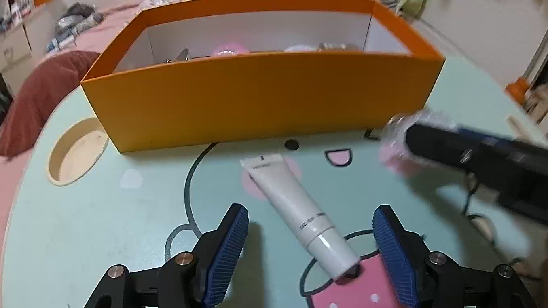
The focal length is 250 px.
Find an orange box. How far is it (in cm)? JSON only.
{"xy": [266, 94], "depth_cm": 14.5}
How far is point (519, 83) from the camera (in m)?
0.496
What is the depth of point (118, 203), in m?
0.126
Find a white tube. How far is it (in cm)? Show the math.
Pixel: (298, 208)
Endpoints: (287, 226), (317, 204)
Apparent size = sqrt((317 - 287)**2 + (226 - 204)**2) = 37 px
Actual size ~ 1.9 cm
Distance = focal length * actual size / apparent size = 250 * 1.9 / 37 = 12.8 cm
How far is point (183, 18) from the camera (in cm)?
19.6
